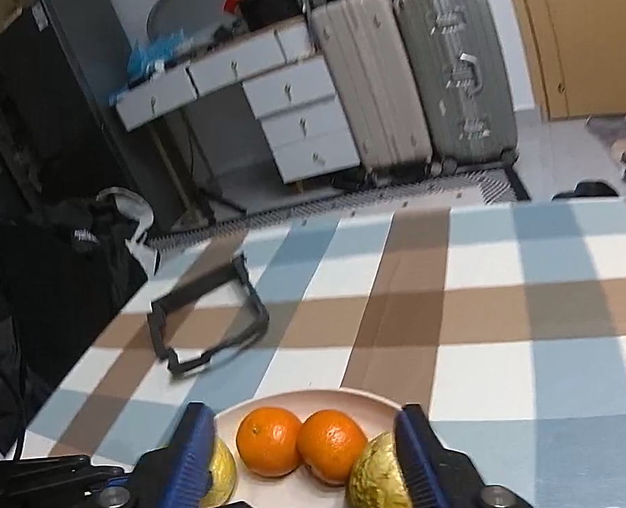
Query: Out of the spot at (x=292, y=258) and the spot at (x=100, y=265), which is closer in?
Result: The spot at (x=292, y=258).
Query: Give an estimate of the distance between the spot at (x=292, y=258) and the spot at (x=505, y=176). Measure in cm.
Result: 126.4 centimetres.
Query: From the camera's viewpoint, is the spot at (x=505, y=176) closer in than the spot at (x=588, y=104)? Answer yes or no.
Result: Yes.
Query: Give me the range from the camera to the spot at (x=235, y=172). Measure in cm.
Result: 231.4 centimetres.
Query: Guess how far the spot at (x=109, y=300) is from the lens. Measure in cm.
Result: 74.9 centimetres.
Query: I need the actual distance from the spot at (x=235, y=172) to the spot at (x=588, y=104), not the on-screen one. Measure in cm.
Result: 192.1 centimetres.
